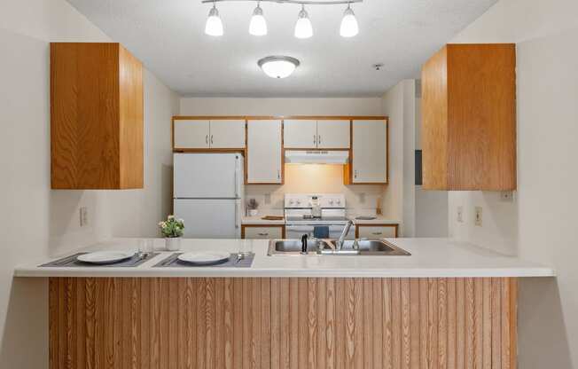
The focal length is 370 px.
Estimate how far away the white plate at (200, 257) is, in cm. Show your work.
Endpoints: (177, 258), (229, 258)
Real size ≈ 26.7 cm
Size in pixels = 229 − 177 = 52 px
Distance from the camera = focal length × real size ÷ size in pixels = 370 × 26.7 ÷ 52 = 190.0 cm
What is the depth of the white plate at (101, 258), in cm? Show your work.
Endpoints: (76, 259), (134, 255)
Real size ≈ 29.7 cm
Size in pixels = √((134 − 76)² + (259 − 255)²) = 58 px
Distance from the camera = focal length × real size ÷ size in pixels = 370 × 29.7 ÷ 58 = 189.5 cm
